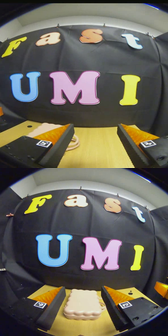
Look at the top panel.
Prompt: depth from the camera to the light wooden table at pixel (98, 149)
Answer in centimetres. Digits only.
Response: 42

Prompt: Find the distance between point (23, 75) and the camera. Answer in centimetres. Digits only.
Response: 66

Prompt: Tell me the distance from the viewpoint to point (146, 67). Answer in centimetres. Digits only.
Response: 67

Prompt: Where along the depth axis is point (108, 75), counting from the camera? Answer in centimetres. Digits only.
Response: 67

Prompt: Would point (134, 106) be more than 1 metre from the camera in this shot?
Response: Nope

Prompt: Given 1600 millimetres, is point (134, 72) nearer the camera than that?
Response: Yep

